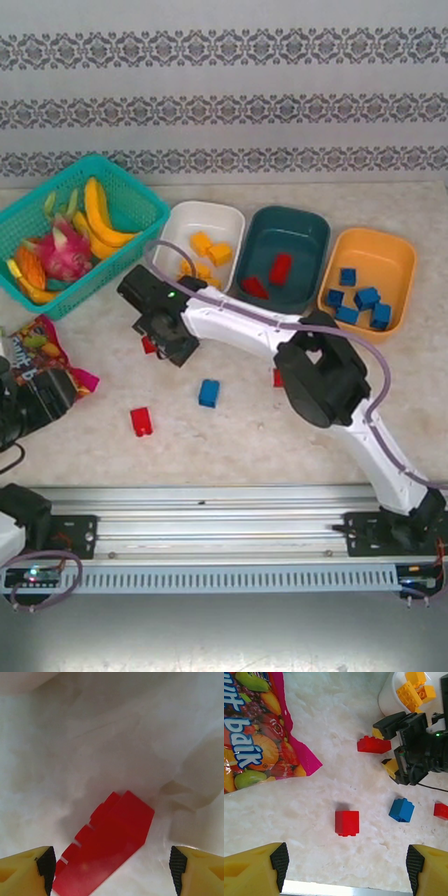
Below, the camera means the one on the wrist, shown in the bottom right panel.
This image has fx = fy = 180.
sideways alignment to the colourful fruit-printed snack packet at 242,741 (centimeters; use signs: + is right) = -13.3
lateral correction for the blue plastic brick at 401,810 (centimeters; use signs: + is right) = 10.9
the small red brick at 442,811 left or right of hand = right
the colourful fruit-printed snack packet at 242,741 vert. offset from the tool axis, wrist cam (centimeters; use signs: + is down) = -2.0
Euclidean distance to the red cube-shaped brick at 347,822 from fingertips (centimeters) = 21.6
